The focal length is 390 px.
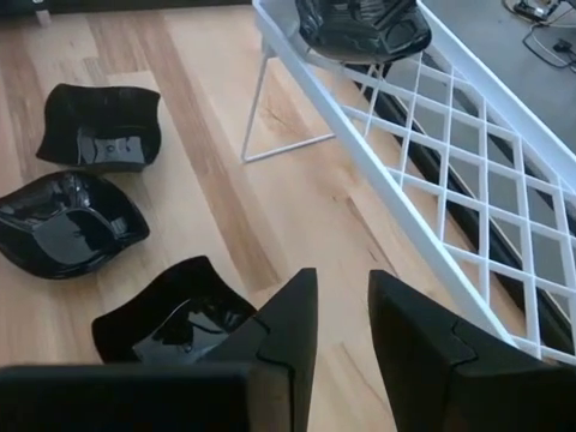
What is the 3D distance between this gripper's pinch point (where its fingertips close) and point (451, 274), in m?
0.083

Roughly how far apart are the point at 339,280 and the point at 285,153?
0.140m

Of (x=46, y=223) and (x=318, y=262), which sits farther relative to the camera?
(x=318, y=262)

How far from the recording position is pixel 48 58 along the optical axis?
1.275 ft

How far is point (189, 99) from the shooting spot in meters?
0.400

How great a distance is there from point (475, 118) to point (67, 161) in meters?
0.294

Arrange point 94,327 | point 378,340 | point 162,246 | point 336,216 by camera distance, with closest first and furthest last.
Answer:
1. point 378,340
2. point 94,327
3. point 162,246
4. point 336,216

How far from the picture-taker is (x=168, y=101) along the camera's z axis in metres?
0.392

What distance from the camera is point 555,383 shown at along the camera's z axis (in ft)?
0.120

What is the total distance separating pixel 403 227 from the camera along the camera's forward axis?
0.188 metres

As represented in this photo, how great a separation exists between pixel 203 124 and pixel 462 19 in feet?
8.316

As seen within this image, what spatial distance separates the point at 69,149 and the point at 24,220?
0.064 m

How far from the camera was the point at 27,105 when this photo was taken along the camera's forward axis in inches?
13.95

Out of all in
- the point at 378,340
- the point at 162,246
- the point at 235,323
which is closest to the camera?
the point at 378,340

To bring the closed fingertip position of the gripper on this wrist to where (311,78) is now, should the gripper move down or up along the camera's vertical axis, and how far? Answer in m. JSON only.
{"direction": "up", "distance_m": 0.097}

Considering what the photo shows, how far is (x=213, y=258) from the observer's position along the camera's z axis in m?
0.312

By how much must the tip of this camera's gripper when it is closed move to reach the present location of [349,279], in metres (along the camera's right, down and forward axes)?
(0.037, 0.034, 0.218)

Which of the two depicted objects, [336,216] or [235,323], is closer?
[235,323]

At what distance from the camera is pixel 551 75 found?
222.3 centimetres

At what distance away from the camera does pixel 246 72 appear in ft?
1.443

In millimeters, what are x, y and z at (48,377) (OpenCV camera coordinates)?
(-22, 15, 36)

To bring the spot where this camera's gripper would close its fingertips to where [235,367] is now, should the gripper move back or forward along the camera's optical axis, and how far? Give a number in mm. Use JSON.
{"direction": "back", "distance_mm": 72}

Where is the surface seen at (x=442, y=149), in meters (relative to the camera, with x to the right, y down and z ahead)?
(0.090, -0.039, 0.223)

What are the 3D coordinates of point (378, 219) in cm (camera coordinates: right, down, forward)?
(8.7, 0.3, 36.7)

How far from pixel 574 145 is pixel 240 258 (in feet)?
7.329

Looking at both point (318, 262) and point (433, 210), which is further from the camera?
point (433, 210)

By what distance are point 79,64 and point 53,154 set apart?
14.4 centimetres
